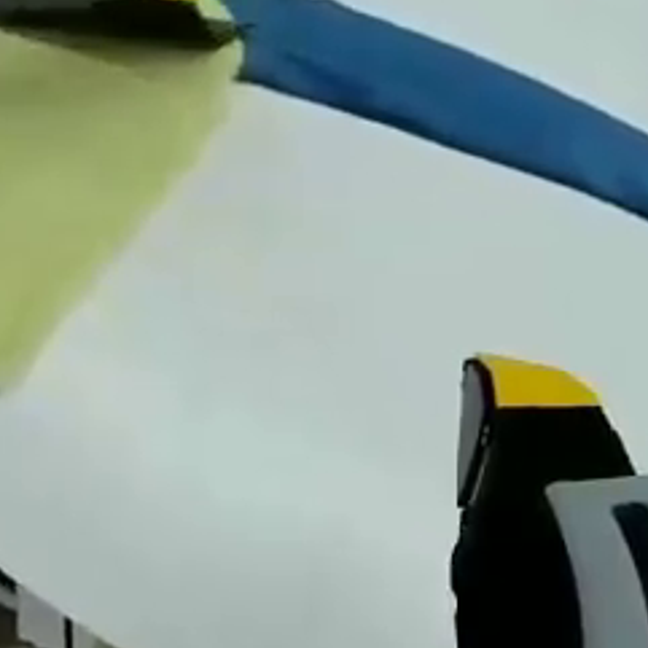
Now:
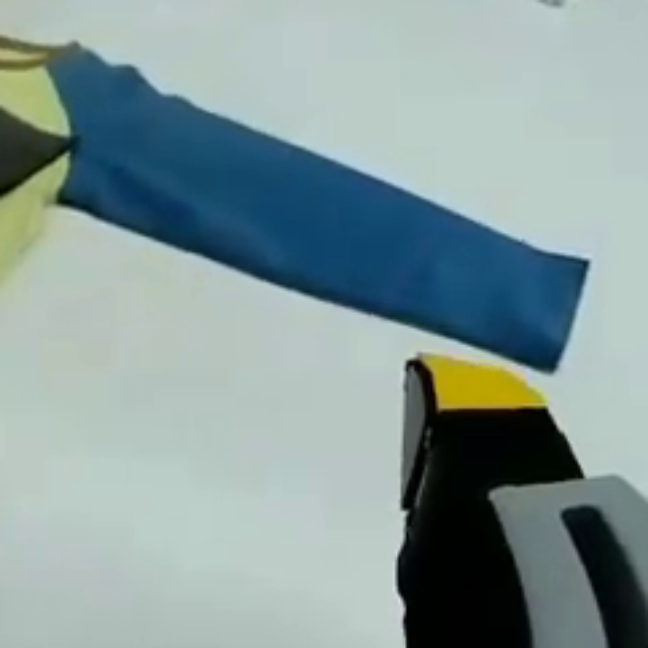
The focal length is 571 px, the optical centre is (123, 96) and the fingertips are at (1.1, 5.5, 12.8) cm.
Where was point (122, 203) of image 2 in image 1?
[301, 79]
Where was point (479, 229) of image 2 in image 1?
[603, 115]
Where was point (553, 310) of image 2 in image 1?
out of view
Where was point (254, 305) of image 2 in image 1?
[432, 162]
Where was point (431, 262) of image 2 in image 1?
[569, 135]
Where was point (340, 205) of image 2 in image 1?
[490, 87]
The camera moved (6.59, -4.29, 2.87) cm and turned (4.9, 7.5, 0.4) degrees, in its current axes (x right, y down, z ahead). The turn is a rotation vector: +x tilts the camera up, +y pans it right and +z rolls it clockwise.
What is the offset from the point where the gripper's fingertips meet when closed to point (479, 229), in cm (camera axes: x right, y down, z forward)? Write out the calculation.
Match in image 1: (603, 115)
Lens distortion: too large to triangulate
Depth ≈ 28.0 cm
Right of the camera ≈ 20.9 cm
Down from the camera ≈ 7.8 cm
From the fingertips = (right, down, depth) - fingertips = (20.9, 7.8, 28.0) - (1.1, 5.5, 12.8) = (19.8, 2.3, 15.2) cm
Between the fingers? no
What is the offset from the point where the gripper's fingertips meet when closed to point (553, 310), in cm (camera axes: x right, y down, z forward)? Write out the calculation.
Match in image 1: out of view, so can't triangulate
Depth ≈ 21.5 cm
Right of the camera ≈ 22.1 cm
Down from the camera ≈ 11.0 cm
From the fingertips = (right, down, depth) - fingertips = (22.1, 11.0, 21.5) - (1.1, 5.5, 12.8) = (21.0, 5.5, 8.7) cm
Between the fingers? no
